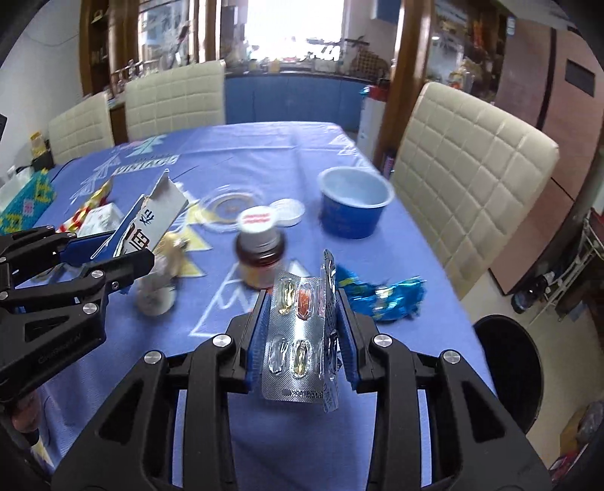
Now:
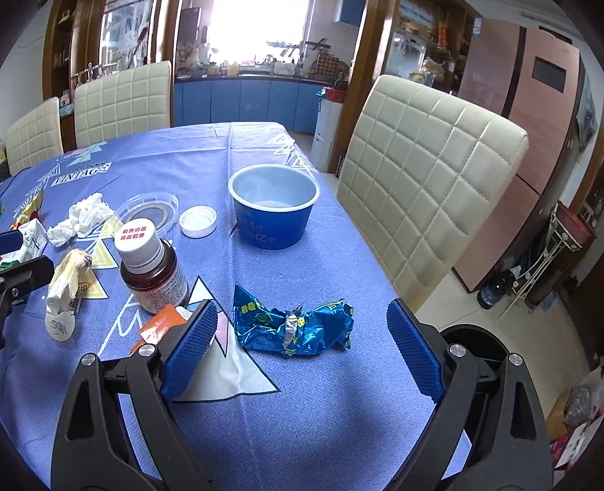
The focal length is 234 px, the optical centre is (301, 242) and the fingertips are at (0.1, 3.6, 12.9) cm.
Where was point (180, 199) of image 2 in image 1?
[265, 192]
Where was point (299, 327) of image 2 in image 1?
[388, 296]
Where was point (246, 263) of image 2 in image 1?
[334, 249]
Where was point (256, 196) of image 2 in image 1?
[339, 193]
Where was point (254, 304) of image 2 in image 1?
[351, 280]
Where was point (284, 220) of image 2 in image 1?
[369, 215]
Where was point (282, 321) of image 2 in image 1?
[372, 292]
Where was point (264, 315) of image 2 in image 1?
[358, 288]
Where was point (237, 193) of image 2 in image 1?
[327, 190]
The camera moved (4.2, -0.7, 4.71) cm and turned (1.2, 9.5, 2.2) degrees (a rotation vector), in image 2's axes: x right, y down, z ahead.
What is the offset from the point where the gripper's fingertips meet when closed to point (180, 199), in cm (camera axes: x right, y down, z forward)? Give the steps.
In image 1: (265, 192)
Lens distortion: too large to triangulate
Estimated depth ~ 25.7 cm
Right of the camera ~ -14.8 cm
Down from the camera ~ -5.2 cm
From the fingertips = (right, down, depth) - fingertips = (-14.8, -5.2, 25.7) - (0.1, 3.6, 12.9) = (-14.9, -8.8, 12.8) cm
Is that point where the fingertips would close? no
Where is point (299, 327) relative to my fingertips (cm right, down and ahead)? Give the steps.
In image 1: (388, 296)
Lens distortion: too large to triangulate
Estimated depth ~ 13.5 cm
Right of the camera ~ -0.1 cm
Down from the camera ~ 5.2 cm
From the fingertips = (right, down, depth) - fingertips = (-0.1, 5.2, 13.5) - (0.1, 3.6, 12.9) = (-0.2, 1.6, 0.6) cm
Is that point where the fingertips would close? maybe
